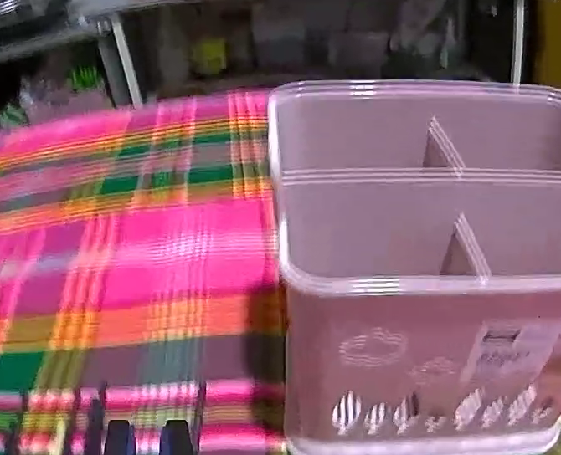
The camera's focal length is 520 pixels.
What's the depth of point (491, 61) in this frame? Report lengths in cm.
=> The camera is separated from point (491, 61) by 145.3 centimetres.
Between the plaid tablecloth at (18, 317) and point (393, 140), how far is it? Report lengths in cm.
=> Taking depth into account, point (393, 140) and the plaid tablecloth at (18, 317) are 26.1 centimetres apart.
Where along the depth axis is the plaid tablecloth at (18, 317), counting from the camera? Report lengths in cm.
=> The plaid tablecloth at (18, 317) sits 31.1 centimetres from the camera.
Tell me the distance from the viewpoint to point (229, 324). Report lengths in cm.
=> The picture puts point (229, 324) at a depth of 29.9 centimetres.
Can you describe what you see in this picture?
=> A plastic organizer with several compartments sits on a brightly coloured plaid cloth, with blurry shelving in the background.
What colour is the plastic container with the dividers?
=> The container is a dusty pink colour.
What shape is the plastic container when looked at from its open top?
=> Rectangular with rounded corners
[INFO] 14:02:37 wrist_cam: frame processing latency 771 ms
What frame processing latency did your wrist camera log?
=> The logged frame processing latency was 771 ms.
